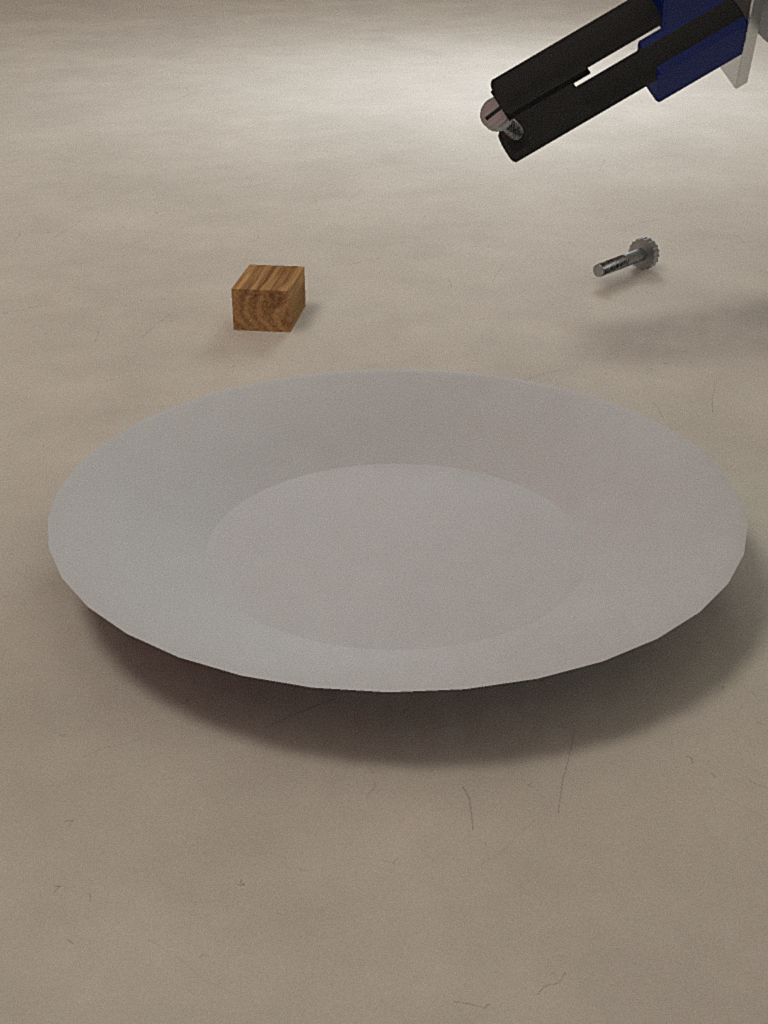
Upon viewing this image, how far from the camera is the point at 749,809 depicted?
285 millimetres

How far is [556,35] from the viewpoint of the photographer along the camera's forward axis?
4.171ft

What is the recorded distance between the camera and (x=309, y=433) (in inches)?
17.08

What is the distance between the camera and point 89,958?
249 mm

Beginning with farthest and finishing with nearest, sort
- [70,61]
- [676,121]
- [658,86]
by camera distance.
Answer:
[70,61] > [676,121] > [658,86]

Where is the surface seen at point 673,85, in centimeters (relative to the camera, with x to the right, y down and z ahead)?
(10.8, -15.9, 50.3)

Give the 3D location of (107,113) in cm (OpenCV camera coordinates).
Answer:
(-19.6, -28.2, 95.2)

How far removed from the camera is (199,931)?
255 millimetres

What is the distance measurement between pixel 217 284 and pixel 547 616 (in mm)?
313

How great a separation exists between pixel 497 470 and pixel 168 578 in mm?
118

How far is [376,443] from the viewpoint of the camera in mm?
434

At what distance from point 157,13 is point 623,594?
1.253 meters

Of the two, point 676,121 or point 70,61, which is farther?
point 70,61

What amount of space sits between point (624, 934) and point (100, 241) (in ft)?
1.644

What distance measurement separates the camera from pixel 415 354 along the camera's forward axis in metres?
0.526

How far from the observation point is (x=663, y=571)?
34.8cm

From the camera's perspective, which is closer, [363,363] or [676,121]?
[363,363]
